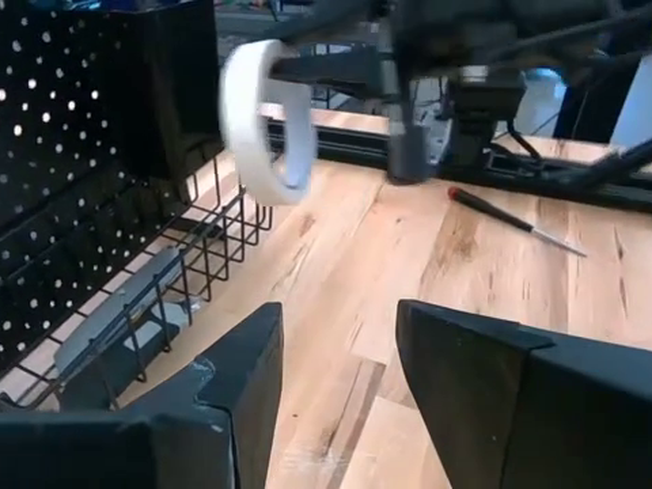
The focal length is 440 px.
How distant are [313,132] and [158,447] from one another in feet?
0.89

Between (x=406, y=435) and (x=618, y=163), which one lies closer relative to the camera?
(x=406, y=435)

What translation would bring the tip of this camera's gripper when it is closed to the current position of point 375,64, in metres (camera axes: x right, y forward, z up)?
(0.023, 0.140, 0.121)

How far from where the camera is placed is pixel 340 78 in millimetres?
255

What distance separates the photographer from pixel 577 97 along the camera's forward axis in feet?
3.25

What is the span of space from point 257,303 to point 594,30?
329 mm

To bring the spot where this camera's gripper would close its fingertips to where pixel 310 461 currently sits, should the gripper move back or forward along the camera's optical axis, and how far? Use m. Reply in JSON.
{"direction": "forward", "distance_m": 0.193}

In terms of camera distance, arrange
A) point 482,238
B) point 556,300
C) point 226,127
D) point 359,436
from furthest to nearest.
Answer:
point 482,238 > point 556,300 > point 359,436 > point 226,127

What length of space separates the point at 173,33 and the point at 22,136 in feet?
0.44

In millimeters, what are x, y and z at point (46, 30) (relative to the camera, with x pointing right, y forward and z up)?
(-203, 308, 156)

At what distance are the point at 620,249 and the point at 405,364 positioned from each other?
480mm

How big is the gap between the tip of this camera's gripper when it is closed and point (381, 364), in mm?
273

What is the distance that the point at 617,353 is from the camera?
5.8cm

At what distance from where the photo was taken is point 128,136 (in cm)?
36.4

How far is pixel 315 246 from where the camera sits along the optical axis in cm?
49.5

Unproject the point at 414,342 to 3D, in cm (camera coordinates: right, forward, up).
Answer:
(1.9, 9.7, -2.1)

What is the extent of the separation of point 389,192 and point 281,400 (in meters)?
0.33

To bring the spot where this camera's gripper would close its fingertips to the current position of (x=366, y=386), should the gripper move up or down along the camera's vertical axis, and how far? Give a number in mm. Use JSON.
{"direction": "down", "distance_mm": 93}

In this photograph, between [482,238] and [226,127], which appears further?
[482,238]

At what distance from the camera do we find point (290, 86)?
27.6 cm

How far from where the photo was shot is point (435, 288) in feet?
1.44

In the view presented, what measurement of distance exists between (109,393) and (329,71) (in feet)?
0.83

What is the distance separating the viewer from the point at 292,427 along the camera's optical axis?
323 millimetres

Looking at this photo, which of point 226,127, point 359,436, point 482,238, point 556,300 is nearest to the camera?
point 226,127

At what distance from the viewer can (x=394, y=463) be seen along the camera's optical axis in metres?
0.30

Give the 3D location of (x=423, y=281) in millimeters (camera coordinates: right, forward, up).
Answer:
(97, 447, -38)
